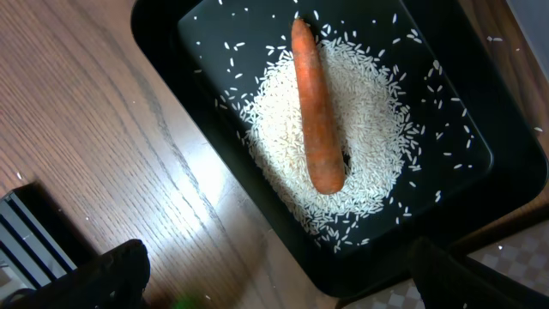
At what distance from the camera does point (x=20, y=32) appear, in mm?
I'd say 240 millimetres.
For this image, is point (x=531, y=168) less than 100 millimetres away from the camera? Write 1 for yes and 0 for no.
0
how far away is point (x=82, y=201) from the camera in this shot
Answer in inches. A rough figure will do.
Its depth is about 11 inches.
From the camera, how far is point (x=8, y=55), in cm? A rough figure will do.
25 centimetres or so.
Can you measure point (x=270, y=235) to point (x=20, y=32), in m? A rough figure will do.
Best guess: 0.28 metres.
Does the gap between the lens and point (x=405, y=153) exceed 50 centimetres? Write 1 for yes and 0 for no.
0
